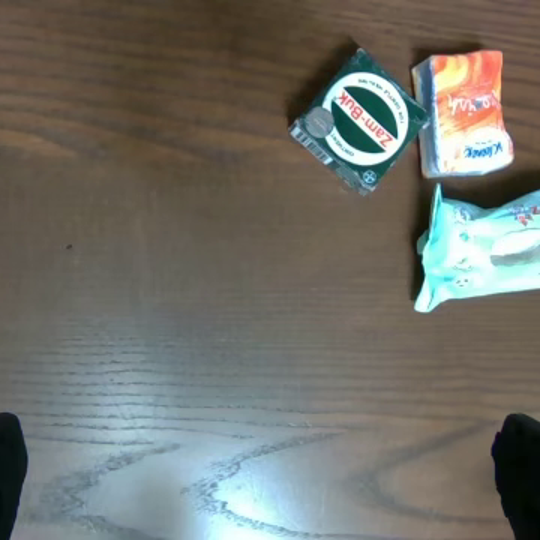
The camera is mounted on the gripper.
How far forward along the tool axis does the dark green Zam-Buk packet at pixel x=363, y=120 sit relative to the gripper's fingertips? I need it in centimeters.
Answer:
Around 23.7 cm to go.
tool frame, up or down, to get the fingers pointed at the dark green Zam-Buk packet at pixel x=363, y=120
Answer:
Go up.
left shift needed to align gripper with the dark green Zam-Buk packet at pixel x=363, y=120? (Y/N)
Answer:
N
